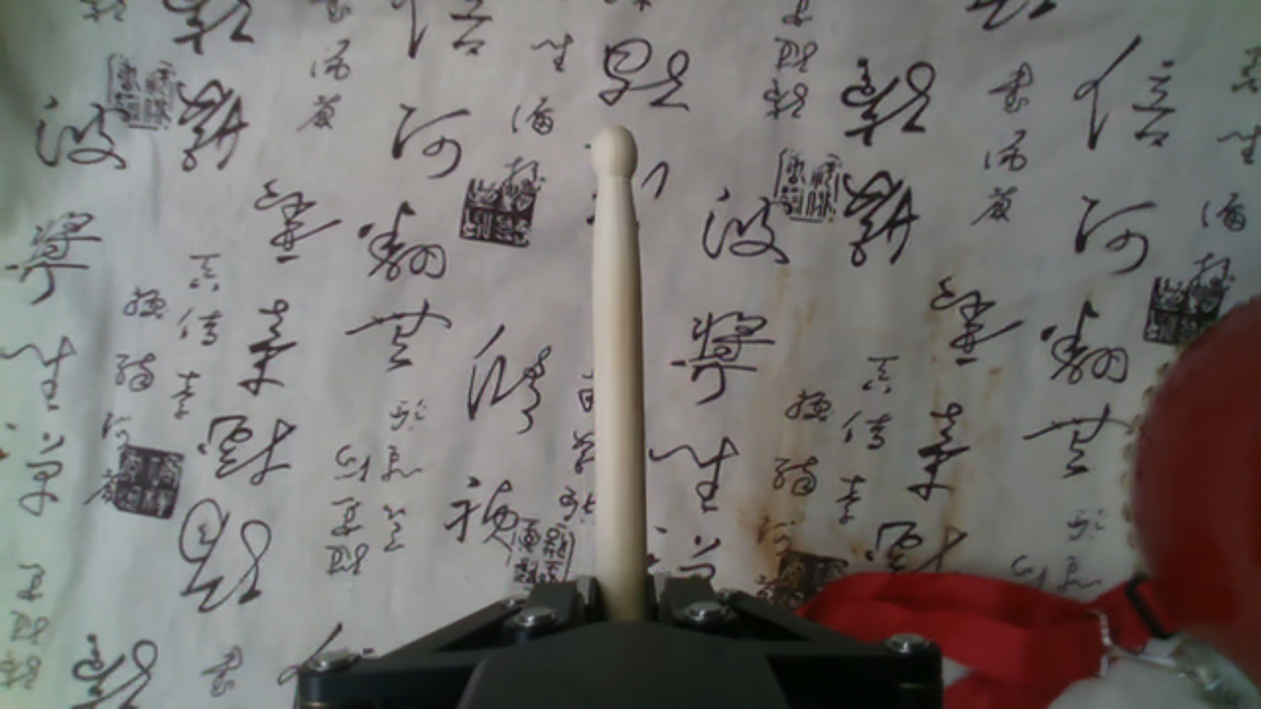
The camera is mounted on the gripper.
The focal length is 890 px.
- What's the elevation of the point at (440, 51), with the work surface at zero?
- 0.0 cm
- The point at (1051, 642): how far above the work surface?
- 2.0 cm
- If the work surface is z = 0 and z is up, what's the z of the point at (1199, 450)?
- 7.0 cm
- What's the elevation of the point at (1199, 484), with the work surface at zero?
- 7.3 cm
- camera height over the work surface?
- 39.4 cm
